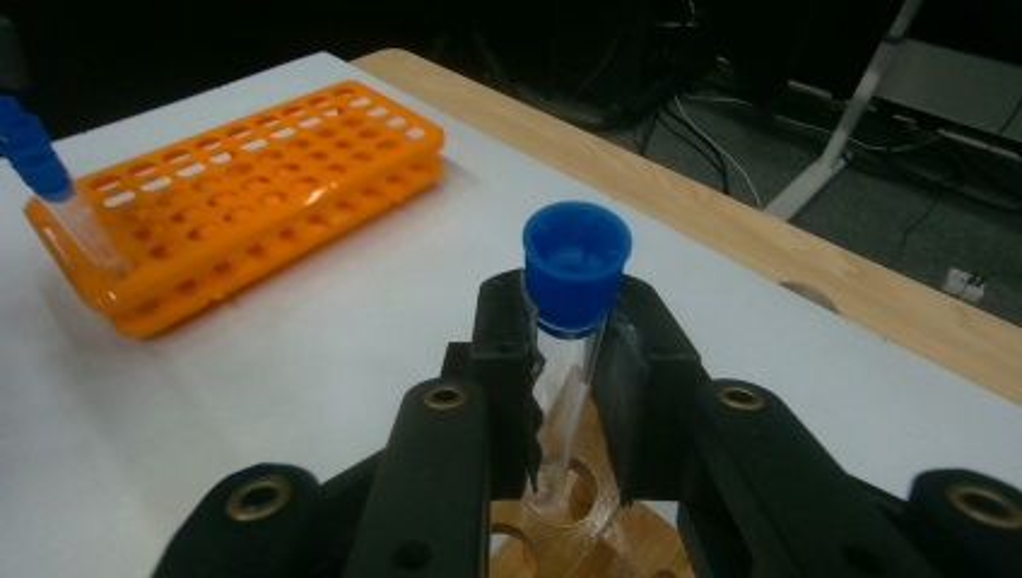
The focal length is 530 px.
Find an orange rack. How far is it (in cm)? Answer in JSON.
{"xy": [225, 203], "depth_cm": 32.9}
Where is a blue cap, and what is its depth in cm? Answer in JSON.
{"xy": [577, 237], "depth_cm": 7.1}
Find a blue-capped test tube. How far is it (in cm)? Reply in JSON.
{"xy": [27, 148], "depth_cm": 23.5}
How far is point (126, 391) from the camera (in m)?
0.282
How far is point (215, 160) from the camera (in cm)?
35.8
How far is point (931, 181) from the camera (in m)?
1.538
